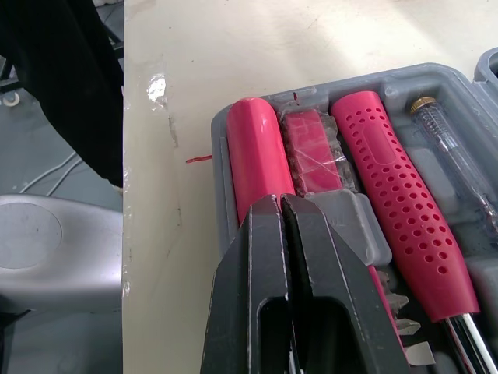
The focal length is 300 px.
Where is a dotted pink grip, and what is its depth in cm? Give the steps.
Position in the image: (405, 210)
Endpoints: (347, 95), (457, 314)
Span in pixels = √((457 − 347)² + (314 − 95)²) = 245 px
Real span ≈ 9.6 cm
Depth = focal length × real span ÷ span in pixels = 300 × 9.6 ÷ 245 = 11.8 cm
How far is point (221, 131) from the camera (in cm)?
13.6
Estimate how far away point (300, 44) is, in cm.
19.9
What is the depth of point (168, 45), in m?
0.222
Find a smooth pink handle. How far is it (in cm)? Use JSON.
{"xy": [256, 157], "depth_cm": 11.4}
